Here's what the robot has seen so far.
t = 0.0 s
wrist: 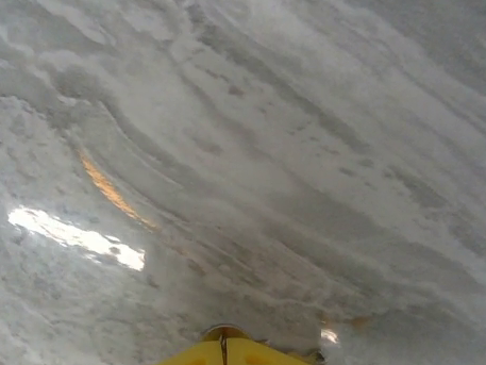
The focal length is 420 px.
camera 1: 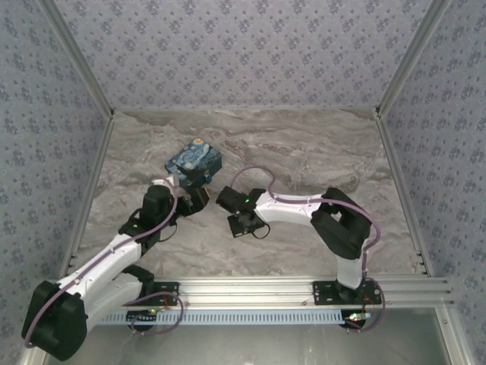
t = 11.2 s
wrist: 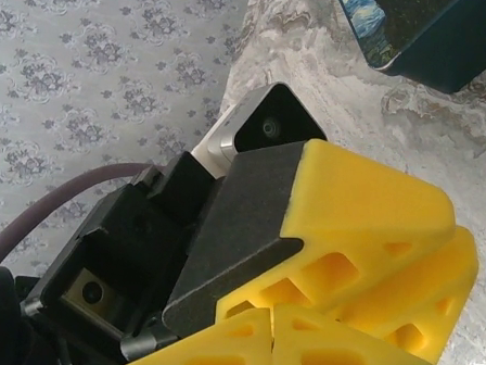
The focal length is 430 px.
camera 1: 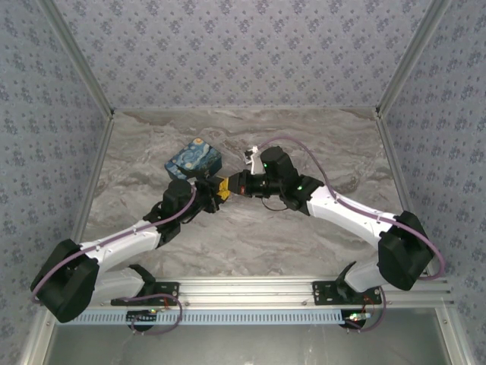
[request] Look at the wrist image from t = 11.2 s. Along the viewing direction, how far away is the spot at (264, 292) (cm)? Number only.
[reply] 9.7
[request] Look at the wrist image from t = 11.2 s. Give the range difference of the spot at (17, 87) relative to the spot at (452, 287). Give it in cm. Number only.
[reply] 44.8
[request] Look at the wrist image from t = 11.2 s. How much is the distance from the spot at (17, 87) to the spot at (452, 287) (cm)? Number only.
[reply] 58.0
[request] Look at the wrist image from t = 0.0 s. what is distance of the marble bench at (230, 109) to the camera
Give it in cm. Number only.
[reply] 8.5
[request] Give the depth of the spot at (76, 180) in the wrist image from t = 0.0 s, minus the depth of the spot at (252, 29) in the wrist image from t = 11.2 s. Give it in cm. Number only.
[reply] -46.7
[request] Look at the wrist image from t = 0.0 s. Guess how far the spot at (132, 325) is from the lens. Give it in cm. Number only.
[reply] 9.6
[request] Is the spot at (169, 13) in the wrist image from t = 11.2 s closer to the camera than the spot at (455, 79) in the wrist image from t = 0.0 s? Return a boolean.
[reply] false
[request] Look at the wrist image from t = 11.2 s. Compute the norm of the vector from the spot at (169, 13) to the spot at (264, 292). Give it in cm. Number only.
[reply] 58.2
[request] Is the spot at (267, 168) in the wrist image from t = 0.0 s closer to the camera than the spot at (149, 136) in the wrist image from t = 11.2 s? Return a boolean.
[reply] true
